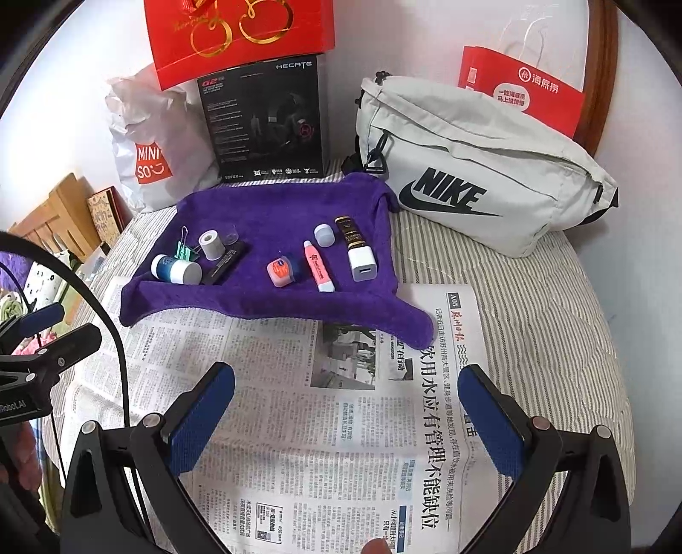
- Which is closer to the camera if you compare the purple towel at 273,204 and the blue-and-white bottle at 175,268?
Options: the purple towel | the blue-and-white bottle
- the blue-and-white bottle
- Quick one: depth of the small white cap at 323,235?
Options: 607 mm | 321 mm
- 321 mm
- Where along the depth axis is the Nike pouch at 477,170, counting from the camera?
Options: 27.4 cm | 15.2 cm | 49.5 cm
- 27.4 cm
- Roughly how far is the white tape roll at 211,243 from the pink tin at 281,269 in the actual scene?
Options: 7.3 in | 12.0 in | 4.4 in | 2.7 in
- 4.4 in
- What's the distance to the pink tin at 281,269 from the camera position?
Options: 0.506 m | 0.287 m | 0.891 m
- 0.287 m
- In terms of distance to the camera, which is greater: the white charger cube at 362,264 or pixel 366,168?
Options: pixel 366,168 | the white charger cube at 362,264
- pixel 366,168
